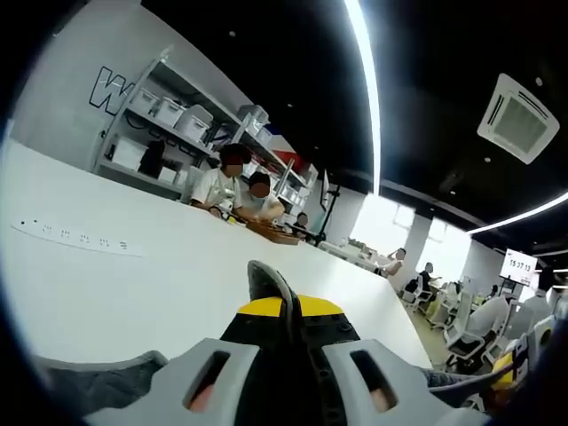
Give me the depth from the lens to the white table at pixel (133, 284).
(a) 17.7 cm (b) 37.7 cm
(a)

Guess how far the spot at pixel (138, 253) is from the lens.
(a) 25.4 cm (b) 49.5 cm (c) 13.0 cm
(a)

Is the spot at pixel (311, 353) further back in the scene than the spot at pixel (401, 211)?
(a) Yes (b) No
(b)

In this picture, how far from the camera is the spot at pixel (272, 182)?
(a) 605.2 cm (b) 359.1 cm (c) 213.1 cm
(b)

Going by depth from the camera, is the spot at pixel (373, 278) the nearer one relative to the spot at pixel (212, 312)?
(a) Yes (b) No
(b)

